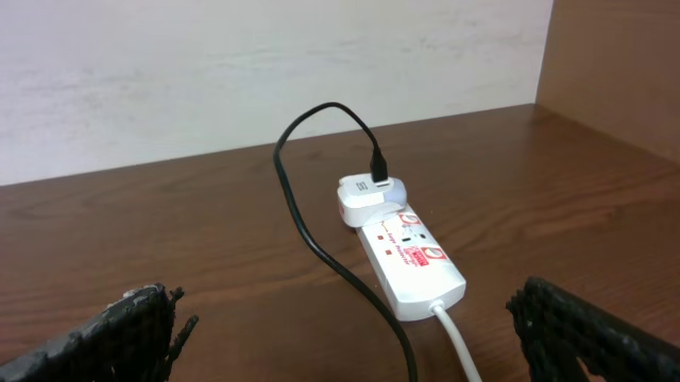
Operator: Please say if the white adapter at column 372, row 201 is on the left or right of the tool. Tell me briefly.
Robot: That's right.
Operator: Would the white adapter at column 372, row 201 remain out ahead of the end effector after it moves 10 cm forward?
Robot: yes
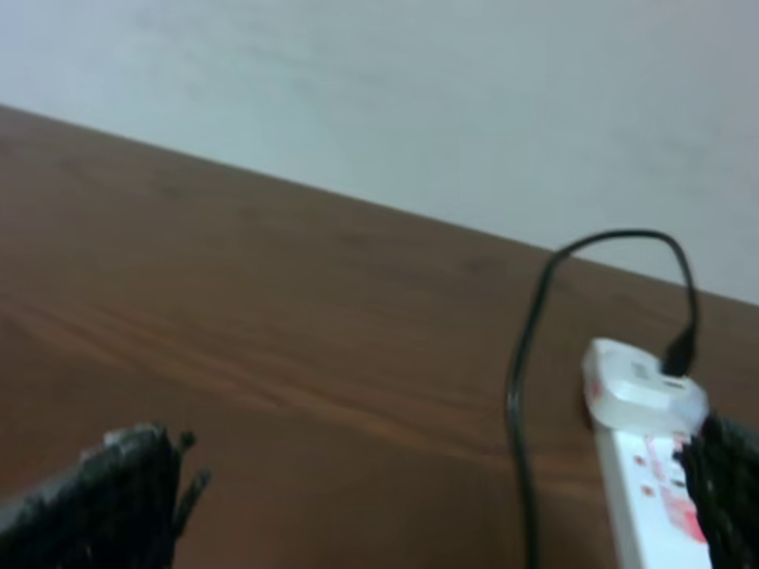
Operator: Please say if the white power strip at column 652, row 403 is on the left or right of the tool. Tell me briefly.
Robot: That's right.
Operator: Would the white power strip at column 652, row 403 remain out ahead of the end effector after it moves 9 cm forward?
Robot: yes
